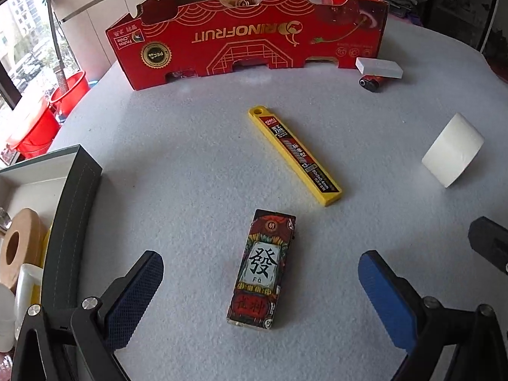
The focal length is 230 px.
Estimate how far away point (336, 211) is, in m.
0.143
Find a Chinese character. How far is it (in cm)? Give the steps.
Pixel: (262, 269)
Endpoints: (255, 274), (270, 248)
Size in pixels = √((270 − 255)² + (274 − 248)²) = 30 px
Real size ≈ 1.6 cm
Depth = focal length × real size ÷ size in pixels = 230 × 1.6 ÷ 30 = 12.3 cm
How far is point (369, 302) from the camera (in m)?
0.112
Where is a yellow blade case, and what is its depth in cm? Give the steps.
Pixel: (295, 155)
Endpoints: (286, 160), (304, 146)
Size in pixels = √((304 − 286)² + (160 − 146)²) = 23 px
Real size ≈ 1.6 cm
Depth = focal length × real size ÷ size in pixels = 230 × 1.6 ÷ 23 = 16.0 cm
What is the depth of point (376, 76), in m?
0.203
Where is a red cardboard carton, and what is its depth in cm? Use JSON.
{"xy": [247, 41], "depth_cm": 20.0}
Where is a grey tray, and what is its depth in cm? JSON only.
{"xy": [69, 216], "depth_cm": 12.7}
